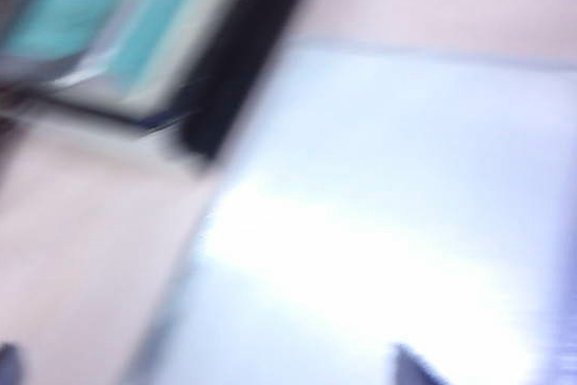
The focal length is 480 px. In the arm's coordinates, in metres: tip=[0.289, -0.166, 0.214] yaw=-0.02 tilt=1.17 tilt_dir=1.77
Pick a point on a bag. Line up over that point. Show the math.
Bag: pixel (377, 230)
Going straight down, the gripper lands: below the picture
Offset right in the picture ~ 0.007 m
Offset up in the picture ~ 0.117 m
Picture right, in the arm's axes = (cos(yaw), sin(yaw)) = (cos(-0.02), sin(-0.02)) = (1.000, -0.020)
Picture up, in the arm's axes = (-sin(yaw), cos(yaw)) = (0.020, 1.000)
Move = offset right * picture right + offset up * picture up = 0.007 * (1.000, -0.020) + 0.117 * (0.020, 1.000) = (0.009, 0.117) m
Goal = tip + move = (0.289, -0.166) + (0.009, 0.117) = (0.298, -0.049) m
Length of the move = sqrt(0.009**2 + 0.117**2) = 0.117 m
Already lined up (within 0.02 m)? 0.117 >= 0.02, so no
